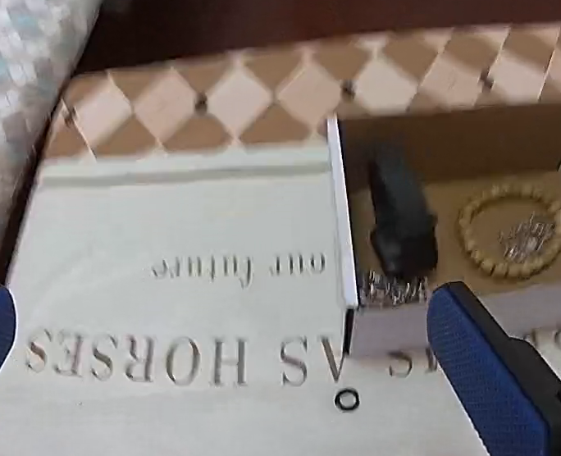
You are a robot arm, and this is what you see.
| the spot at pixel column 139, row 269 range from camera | 32.4cm |
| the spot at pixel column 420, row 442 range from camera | 25.1cm |
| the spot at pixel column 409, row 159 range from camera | 31.7cm |
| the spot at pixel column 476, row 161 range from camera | 32.2cm |
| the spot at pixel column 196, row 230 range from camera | 33.7cm |
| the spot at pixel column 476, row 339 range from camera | 9.1cm |
